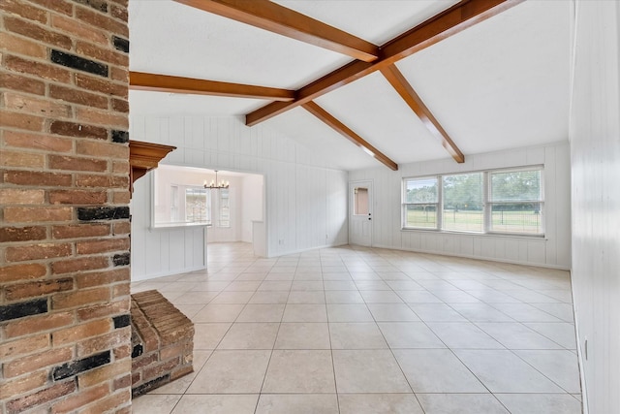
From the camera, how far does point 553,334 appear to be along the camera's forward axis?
236 cm

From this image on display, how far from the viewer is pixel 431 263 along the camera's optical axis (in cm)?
532

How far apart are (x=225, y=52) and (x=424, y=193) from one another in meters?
5.61

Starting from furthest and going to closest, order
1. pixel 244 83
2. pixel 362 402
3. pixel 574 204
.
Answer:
pixel 244 83 → pixel 574 204 → pixel 362 402

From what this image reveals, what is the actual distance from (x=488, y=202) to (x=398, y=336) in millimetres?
4610

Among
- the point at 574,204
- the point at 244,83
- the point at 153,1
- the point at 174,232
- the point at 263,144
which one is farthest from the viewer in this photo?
the point at 263,144

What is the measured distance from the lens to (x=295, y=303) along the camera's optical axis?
10.3 feet

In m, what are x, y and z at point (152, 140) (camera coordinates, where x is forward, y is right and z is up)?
(4.31, -2.68, 1.14)

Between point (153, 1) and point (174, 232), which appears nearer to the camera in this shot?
point (153, 1)

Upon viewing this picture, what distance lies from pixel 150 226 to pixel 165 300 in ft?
8.09

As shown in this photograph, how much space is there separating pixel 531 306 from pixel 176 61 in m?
5.01

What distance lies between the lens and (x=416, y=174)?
6.63 m

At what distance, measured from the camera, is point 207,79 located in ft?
11.4

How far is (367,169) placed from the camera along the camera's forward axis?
769 cm

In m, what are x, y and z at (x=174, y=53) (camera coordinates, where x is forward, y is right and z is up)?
(2.71, -1.44, 1.64)

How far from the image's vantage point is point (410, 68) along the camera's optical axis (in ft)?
11.5

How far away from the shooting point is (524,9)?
2436 mm

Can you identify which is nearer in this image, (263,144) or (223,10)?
(223,10)

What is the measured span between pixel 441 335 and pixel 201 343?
2186mm

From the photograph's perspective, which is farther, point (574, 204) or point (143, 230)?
point (143, 230)

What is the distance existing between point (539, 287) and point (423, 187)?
338cm

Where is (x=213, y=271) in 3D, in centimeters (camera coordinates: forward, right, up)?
(474, -180, -121)

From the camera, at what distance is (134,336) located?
1.68m
